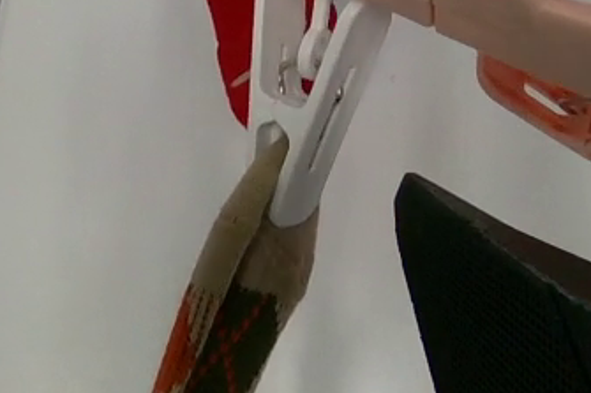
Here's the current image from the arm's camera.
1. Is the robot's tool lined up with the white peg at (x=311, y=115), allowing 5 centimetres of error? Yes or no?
Yes.
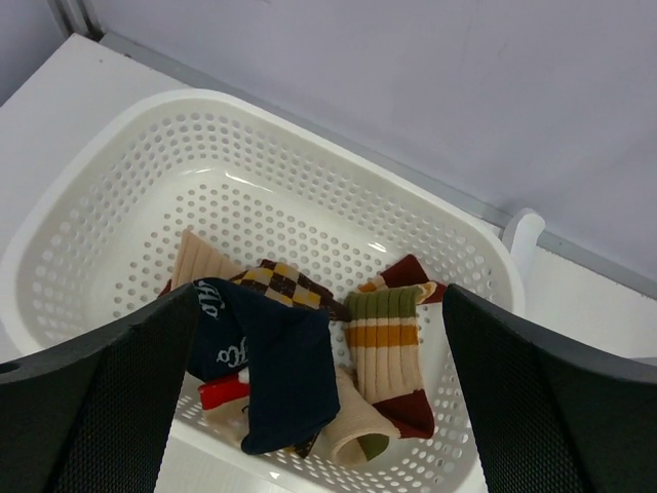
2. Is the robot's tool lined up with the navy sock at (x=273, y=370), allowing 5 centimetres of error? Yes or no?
No.
